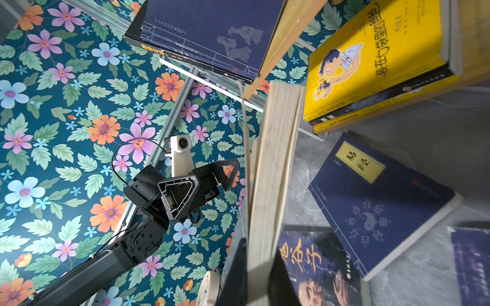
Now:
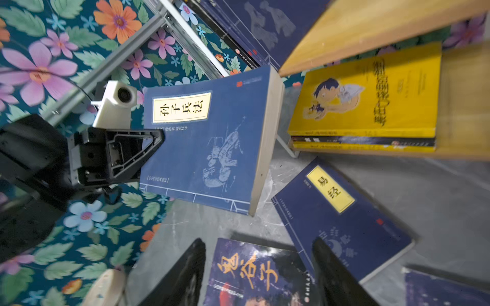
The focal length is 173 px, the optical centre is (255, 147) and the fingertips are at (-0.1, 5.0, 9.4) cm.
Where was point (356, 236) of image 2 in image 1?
[390, 203]
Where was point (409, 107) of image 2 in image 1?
[410, 42]
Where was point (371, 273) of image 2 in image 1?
[407, 240]
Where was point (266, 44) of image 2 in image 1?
[242, 59]
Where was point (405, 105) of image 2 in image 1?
[405, 43]
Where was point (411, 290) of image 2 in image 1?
[460, 251]
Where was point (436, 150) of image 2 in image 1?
[464, 76]
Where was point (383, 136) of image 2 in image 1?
[389, 87]
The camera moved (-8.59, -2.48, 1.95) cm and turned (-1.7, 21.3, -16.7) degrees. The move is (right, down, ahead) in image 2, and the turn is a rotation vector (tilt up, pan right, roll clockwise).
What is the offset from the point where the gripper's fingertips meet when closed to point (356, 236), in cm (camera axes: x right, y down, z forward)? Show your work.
Match in image 1: (390, 203)
Lens distortion: small
Without the rotation = (390, 203) rotated by (1.7, -21.3, 16.7) degrees = (291, 211)
Shift in x = 291 - 356 = -65 px
Pixels from centre = 291 - 255 = 36 px
Depth = (focal length * move right - pixels from centre * move ahead) / shift = (173 * (-8.59) - 36 * 1.95) / (-65) = (-1486.07 - 70.2) / (-65) = -1556.27 / (-65) = 23.9 cm
Right of the camera ≈ 13.9 cm
Down from the camera ≈ 11.6 cm
From the fingertips = (right, down, depth) - fingertips = (13.9, 11.6, 23.9) - (-0.1, 5.0, 9.4) = (14.0, 6.6, 14.5) cm
Would closing now pinch that exact spot? no
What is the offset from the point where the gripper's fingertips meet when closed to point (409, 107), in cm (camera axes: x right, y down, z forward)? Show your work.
Match in image 1: (410, 42)
Lens distortion: small
Without the rotation = (410, 42) rotated by (1.7, -21.3, 16.7) degrees = (339, 90)
Shift in x = 339 - 409 = -70 px
Pixels from centre = 339 - 255 = 84 px
Depth = (focal length * move right - pixels from centre * move ahead) / shift = (173 * (-8.59) - 84 * 1.95) / (-70) = (-1486.07 - 163.8) / (-70) = -1649.87 / (-70) = 23.6 cm
Right of the camera ≈ 21.1 cm
Down from the camera ≈ -5.2 cm
From the fingertips = (right, down, depth) - fingertips = (21.1, -5.2, 23.6) - (-0.1, 5.0, 9.4) = (21.2, -10.2, 14.2) cm
Would closing now pinch that exact spot? no
